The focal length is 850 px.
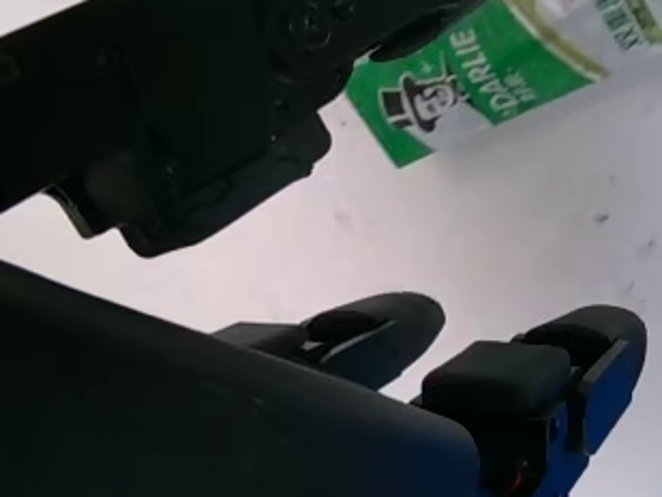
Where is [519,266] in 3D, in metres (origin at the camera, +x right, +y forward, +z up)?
(0.066, 0.289, -0.006)

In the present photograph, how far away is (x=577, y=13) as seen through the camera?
0.198 m

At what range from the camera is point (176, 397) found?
0.067 metres

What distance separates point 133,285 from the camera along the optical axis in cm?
38.5

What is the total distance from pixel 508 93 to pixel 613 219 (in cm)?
6.7

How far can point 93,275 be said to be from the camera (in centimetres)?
39.3

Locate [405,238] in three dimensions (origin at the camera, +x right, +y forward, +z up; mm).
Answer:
(27, 301, 4)

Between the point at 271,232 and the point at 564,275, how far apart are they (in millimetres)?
112

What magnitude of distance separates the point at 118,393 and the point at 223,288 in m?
0.294

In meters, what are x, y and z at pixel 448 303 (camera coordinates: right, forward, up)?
(0.044, 0.311, -0.020)

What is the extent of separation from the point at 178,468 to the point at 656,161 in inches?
8.27

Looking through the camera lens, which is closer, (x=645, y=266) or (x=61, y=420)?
(x=61, y=420)

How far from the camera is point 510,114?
0.228 meters

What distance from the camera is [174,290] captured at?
372 mm

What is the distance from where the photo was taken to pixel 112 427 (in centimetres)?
6.4

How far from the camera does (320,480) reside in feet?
0.256

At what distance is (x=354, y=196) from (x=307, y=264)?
0.041 metres

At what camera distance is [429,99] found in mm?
231

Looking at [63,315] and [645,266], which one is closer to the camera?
[63,315]

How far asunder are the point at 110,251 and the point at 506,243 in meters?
0.180
